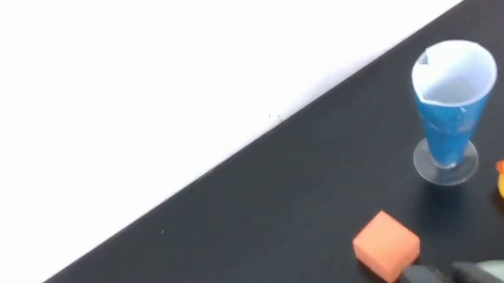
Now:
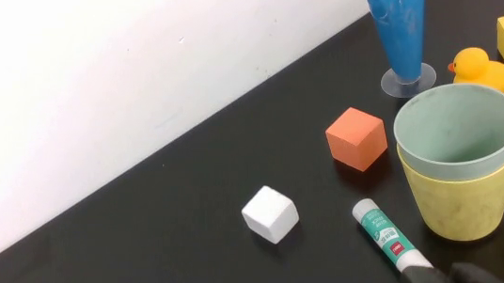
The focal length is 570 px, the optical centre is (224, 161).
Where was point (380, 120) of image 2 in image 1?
[416, 238]
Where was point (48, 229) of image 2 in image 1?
out of view
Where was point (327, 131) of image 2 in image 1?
[355, 241]
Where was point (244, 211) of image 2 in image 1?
out of view
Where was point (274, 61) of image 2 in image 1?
[290, 105]
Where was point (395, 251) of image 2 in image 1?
out of view
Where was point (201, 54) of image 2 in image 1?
[210, 113]
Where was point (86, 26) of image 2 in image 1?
[78, 113]
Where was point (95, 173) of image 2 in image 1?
[87, 239]
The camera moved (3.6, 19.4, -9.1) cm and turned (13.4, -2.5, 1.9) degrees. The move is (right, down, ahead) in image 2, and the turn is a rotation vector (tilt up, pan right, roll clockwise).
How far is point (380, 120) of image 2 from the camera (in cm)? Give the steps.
Match in image 1: (416, 238)
Lens distortion: small
Without the rotation = (416, 238) rotated by (-13.4, 2.5, -1.9) degrees = (462, 376)
Disparity in y = 376 − 120 = 256 px
Pixels from centre = 376 − 161 = 215 px
Depth = (focal length × move down − pixels from centre × move ahead) / disparity = (570 × 19.4 − 215 × (-9.1)) / 256 = (11058 − (-1956.5)) / 256 = 13014.5 / 256 = 50.8 cm
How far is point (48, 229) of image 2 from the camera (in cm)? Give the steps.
Match in image 1: out of view, so can't triangulate
Estimated depth ≈ 61.1 cm
